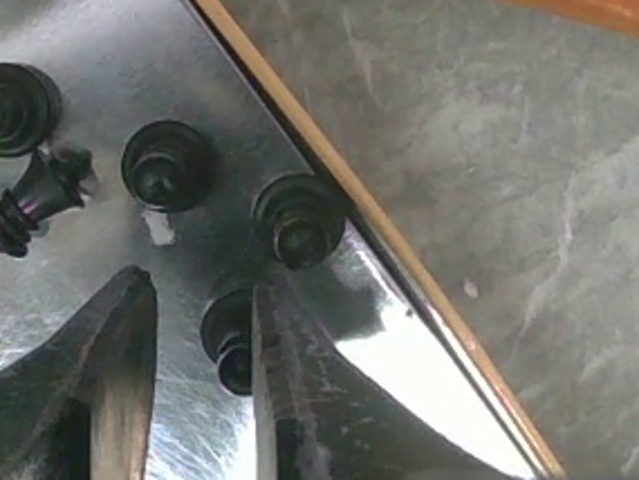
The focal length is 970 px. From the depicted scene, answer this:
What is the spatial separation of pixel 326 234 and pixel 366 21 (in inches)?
1.51

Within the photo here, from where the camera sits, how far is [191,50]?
6.40 inches

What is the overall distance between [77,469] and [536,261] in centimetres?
11.4

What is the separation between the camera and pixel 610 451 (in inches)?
7.49

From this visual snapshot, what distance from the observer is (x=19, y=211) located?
16.0 centimetres

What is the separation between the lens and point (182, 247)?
0.17 meters

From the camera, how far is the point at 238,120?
0.17 meters

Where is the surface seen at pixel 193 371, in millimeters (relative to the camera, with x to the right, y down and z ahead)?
(-23, 23, 175)

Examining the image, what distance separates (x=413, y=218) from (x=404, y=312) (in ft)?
0.06

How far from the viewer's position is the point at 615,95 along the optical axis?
17.7cm

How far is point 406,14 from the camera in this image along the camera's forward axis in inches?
6.67

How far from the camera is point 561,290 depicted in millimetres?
183

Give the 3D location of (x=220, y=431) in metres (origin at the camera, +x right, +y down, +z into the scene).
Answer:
(-0.018, 0.035, 0.178)

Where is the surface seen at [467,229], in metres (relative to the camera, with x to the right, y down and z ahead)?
(0.026, -0.002, 0.178)

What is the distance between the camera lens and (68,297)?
0.17m

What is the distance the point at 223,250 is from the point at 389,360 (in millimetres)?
36

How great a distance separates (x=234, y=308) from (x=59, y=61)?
52 mm
